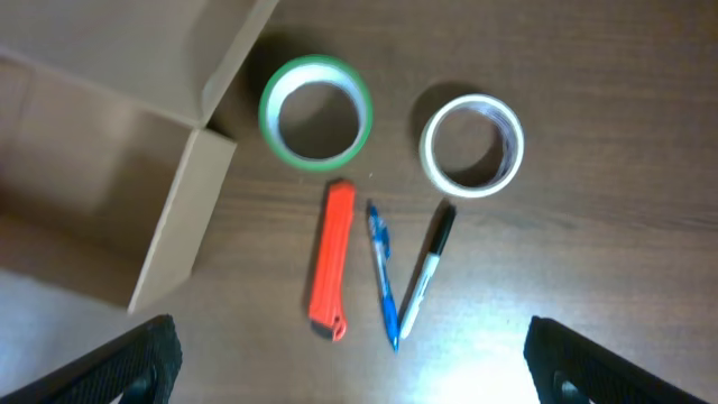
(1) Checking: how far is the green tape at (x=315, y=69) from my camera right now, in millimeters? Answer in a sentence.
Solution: Relative to the camera, the green tape at (x=315, y=69) sits at a depth of 299 mm.
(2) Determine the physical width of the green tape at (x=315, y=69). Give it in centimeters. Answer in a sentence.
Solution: The width across the green tape at (x=315, y=69) works out to 9.0 cm.
